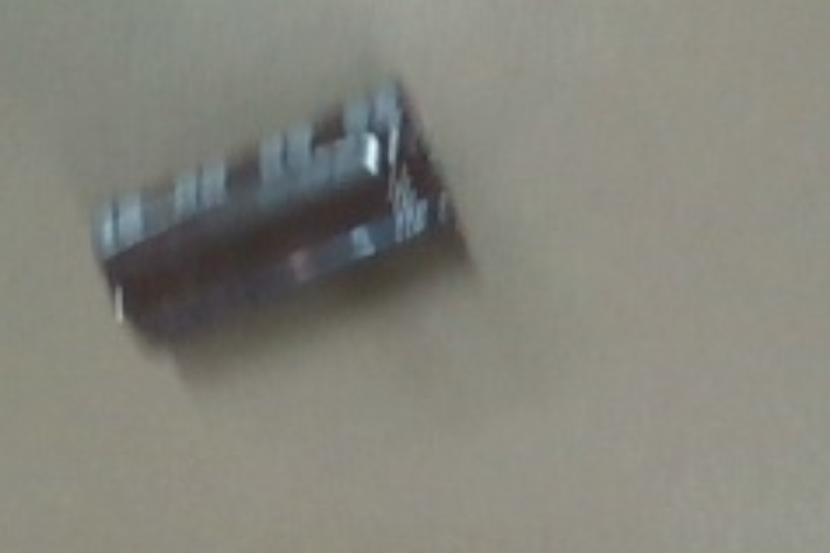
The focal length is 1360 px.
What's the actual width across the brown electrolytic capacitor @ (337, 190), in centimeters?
About 2.5 cm.
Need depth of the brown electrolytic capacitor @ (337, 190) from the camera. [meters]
About 0.236 m.
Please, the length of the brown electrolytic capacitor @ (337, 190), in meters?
About 0.060 m.
